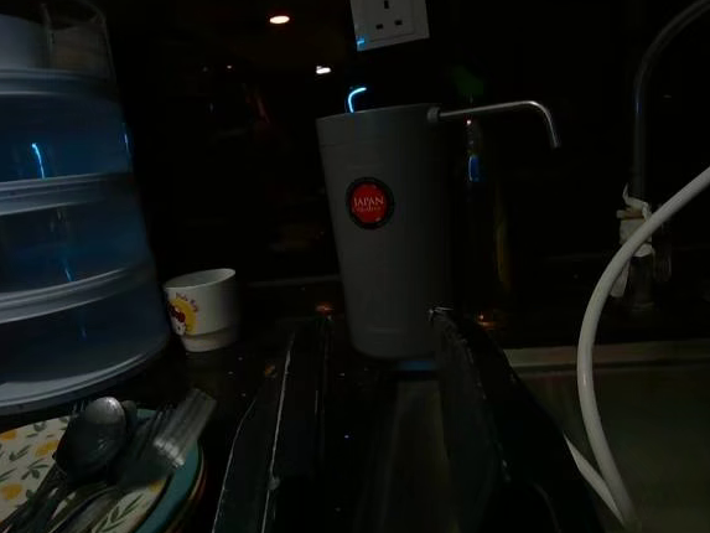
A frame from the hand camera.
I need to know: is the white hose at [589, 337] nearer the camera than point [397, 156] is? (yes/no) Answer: yes
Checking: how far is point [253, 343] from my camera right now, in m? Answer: 0.584 metres
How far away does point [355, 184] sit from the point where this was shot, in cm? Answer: 45.5 centimetres
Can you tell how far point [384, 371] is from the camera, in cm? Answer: 49.7 centimetres
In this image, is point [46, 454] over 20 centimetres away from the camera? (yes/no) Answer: yes
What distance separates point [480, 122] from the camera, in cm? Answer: 48.5 centimetres
